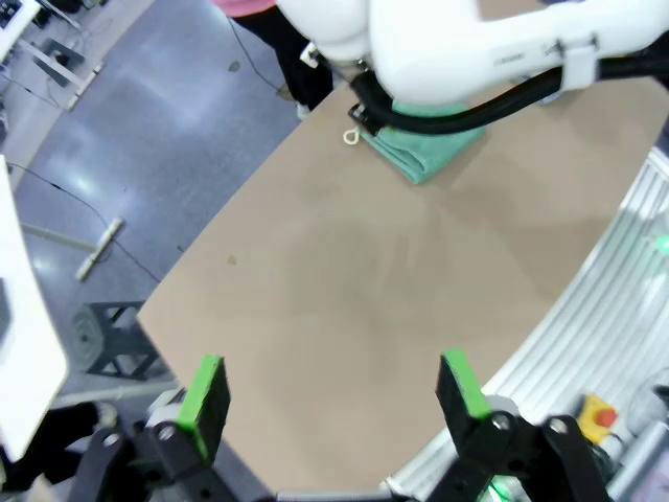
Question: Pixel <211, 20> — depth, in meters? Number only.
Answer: 2.20

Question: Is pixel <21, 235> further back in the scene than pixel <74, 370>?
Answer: No

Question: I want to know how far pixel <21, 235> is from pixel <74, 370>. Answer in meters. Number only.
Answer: 1.33

